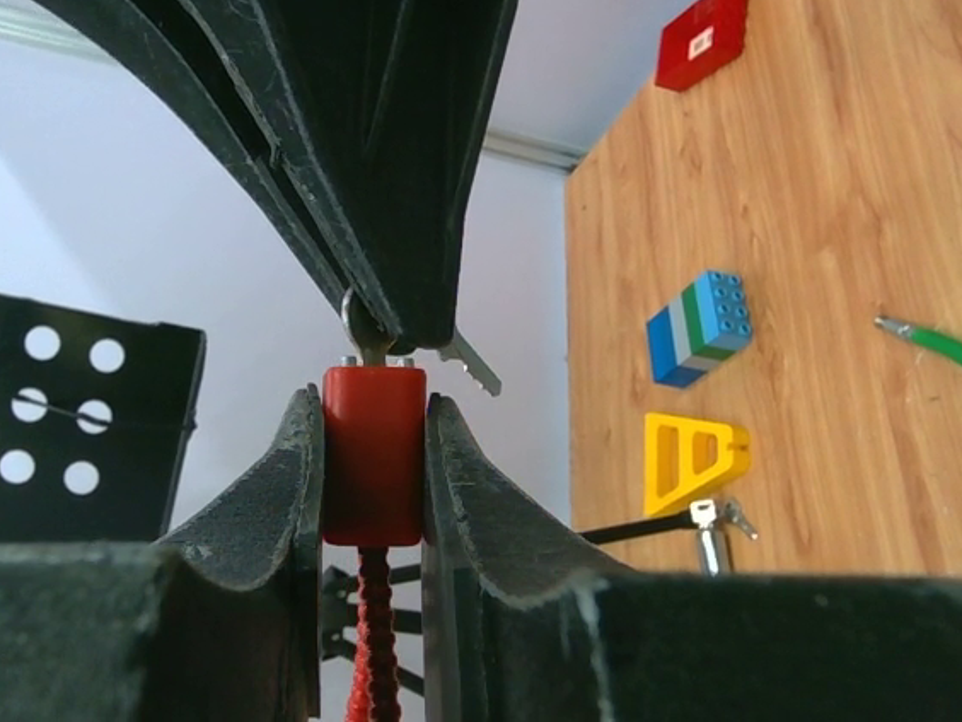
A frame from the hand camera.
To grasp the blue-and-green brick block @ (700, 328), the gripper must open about 7 centimeters.
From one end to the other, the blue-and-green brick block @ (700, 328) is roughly 10 centimeters.
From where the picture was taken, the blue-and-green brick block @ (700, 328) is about 62 centimeters away.
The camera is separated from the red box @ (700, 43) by 71 centimeters.
